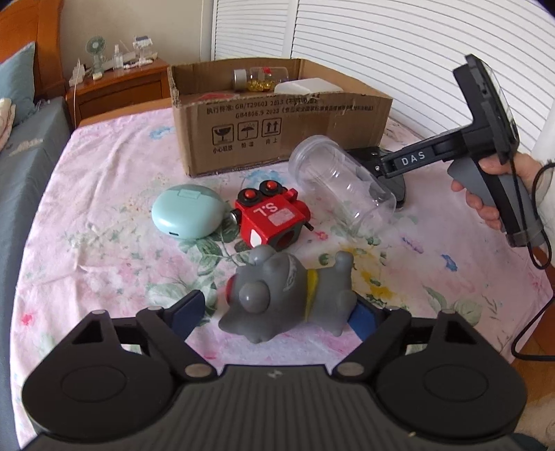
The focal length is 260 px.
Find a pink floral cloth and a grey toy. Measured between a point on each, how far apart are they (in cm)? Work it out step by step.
Pink floral cloth: pixel (95, 249), depth ≈ 17.7 cm
Grey toy: pixel (272, 293), depth ≈ 11.9 cm
Difference in the image plane ≈ 14.8 cm
Depth difference = 17.7 − 11.9 = 5.8 cm
Straight-line distance = √(difference in the image plane² + depth difference²) = √(14.8² + 5.8²) = 15.9 cm
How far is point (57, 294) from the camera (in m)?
0.144
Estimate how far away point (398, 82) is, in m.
0.480
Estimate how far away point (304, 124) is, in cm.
25.1
